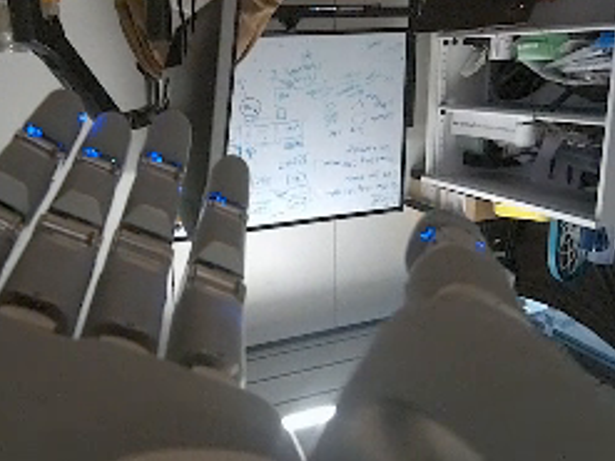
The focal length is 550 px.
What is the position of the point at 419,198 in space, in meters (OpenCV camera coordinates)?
(0.551, -0.161, 2.964)

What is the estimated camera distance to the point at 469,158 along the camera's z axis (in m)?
2.867

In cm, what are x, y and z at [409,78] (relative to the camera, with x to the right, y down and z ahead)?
(45.0, -65.6, 262.8)

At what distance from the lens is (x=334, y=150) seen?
2.537 m

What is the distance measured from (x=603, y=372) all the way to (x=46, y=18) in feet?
9.181

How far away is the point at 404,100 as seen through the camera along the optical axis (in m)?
2.642

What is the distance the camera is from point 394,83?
2603mm

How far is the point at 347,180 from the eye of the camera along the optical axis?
2.598 m

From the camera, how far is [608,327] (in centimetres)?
261.5

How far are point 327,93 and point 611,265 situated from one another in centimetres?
135.4

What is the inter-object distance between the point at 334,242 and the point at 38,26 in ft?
7.477

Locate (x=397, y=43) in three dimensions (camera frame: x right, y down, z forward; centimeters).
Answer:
(38.7, -79.0, 256.7)

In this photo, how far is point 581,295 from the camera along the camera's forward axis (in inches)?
105.05

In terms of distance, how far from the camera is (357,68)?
2506mm

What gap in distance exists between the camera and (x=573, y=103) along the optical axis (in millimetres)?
2410
